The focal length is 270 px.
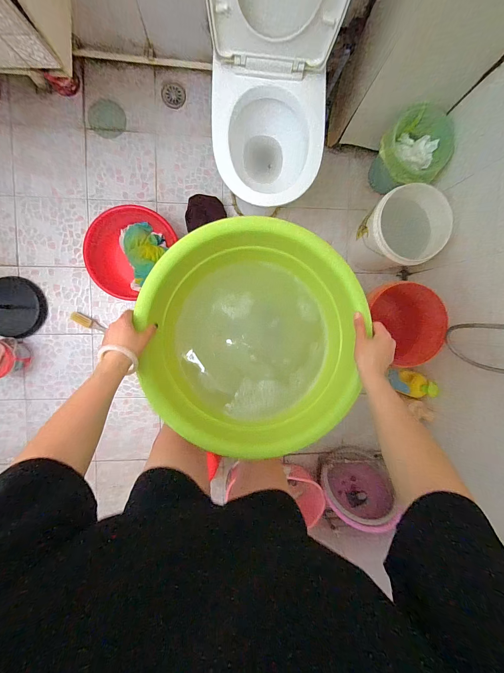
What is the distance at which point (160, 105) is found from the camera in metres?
1.160

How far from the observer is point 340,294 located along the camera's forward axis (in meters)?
0.589

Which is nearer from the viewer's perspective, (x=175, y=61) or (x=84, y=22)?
(x=84, y=22)

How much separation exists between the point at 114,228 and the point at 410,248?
1259 millimetres

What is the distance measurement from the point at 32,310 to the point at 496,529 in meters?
1.987

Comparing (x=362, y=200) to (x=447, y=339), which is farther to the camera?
(x=362, y=200)

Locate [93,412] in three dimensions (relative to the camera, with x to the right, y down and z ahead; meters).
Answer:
(-0.245, 0.118, 0.414)

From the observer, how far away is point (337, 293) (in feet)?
1.966

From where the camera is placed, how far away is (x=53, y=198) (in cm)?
114.4

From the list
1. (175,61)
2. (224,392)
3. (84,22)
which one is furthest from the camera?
(175,61)

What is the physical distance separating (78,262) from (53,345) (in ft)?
1.261

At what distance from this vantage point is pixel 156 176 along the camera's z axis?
1.192 metres

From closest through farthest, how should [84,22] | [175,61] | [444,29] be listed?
[444,29]
[84,22]
[175,61]

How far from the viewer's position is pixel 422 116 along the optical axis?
1009 mm

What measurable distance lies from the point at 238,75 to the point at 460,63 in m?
0.727

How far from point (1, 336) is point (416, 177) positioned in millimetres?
1880

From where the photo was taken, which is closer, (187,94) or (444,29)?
(444,29)

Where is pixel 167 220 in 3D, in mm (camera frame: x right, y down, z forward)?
(-368, -505, 1170)

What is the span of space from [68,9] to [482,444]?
1830 millimetres

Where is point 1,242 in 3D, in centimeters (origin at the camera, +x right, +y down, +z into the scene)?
(-106.8, -40.2, 114.3)

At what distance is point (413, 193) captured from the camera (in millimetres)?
1117

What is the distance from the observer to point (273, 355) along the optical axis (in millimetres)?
667

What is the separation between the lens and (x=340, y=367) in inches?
24.42
